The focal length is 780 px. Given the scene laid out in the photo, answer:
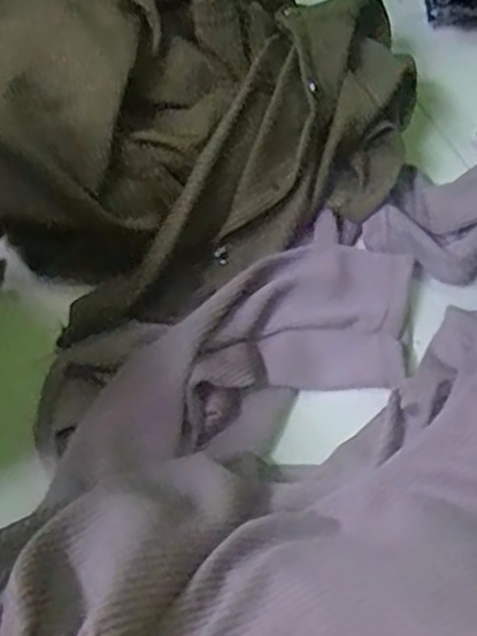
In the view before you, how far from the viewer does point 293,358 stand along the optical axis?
20.13 inches

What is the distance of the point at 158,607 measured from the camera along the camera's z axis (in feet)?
1.05

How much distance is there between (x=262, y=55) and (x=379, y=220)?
0.461ft

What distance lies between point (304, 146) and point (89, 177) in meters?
0.15

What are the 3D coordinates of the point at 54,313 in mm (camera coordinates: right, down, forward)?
(-131, -3, 551)

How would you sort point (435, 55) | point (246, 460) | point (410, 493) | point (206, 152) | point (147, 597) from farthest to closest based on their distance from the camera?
point (435, 55), point (206, 152), point (246, 460), point (410, 493), point (147, 597)

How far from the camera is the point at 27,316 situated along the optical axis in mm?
553

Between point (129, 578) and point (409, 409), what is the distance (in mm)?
223

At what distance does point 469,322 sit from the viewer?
0.51 meters

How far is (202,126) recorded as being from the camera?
0.52 meters

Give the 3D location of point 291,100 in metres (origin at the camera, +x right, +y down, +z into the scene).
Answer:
(0.036, -0.149, 0.534)

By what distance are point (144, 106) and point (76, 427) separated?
21.7 centimetres

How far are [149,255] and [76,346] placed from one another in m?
0.08

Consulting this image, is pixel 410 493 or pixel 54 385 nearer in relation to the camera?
pixel 410 493

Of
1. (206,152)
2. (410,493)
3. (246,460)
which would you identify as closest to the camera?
(410,493)

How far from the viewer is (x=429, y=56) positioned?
685 millimetres

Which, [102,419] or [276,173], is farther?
[276,173]

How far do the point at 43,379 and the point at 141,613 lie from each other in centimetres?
24.8

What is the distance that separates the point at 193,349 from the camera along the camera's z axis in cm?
48.3

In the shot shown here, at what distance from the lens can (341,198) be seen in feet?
1.82

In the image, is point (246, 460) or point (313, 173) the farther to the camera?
point (313, 173)

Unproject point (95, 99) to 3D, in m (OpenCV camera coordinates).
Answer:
(-0.094, -0.144, 0.509)

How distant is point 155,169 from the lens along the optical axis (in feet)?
1.73
